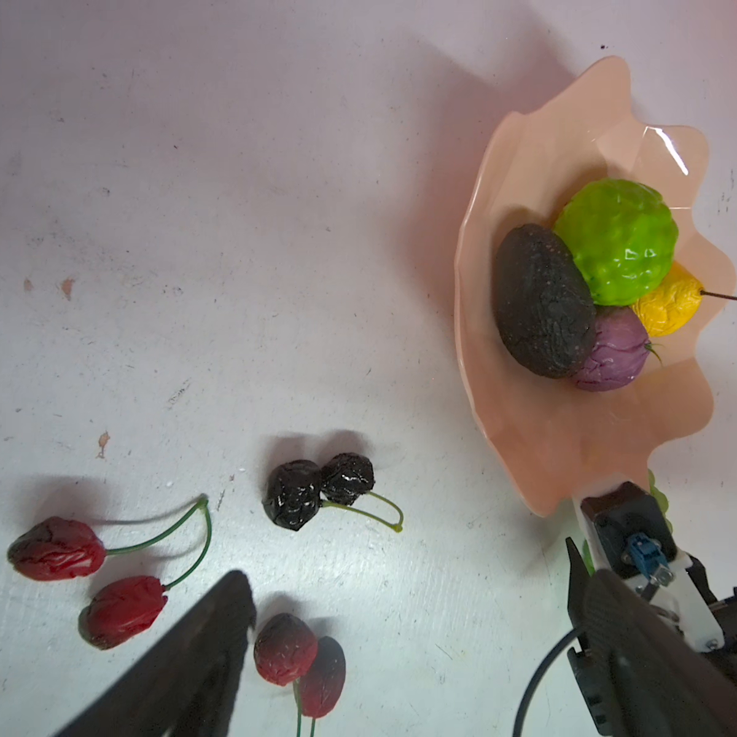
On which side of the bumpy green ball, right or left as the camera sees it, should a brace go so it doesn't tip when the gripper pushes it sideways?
right
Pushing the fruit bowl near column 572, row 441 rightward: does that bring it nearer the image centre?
no
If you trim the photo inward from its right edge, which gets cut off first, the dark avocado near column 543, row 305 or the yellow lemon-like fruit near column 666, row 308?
the yellow lemon-like fruit
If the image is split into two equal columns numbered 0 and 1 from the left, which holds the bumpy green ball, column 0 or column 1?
column 1
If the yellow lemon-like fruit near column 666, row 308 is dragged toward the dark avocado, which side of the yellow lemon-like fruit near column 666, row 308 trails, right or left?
right
